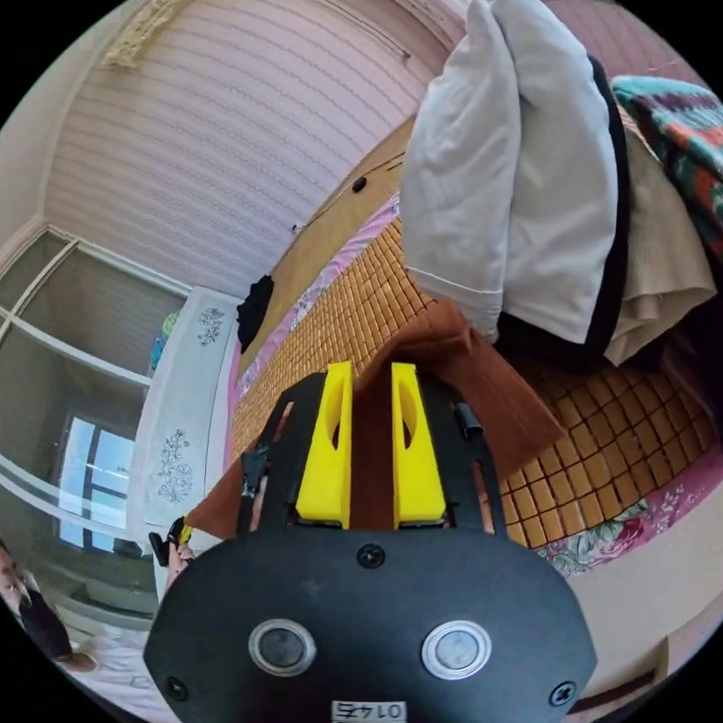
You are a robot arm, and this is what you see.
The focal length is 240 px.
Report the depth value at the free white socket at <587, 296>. not in the image
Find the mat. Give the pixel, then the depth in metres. <345, 313>, 0.70 m
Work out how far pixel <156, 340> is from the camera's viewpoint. 1.58 m
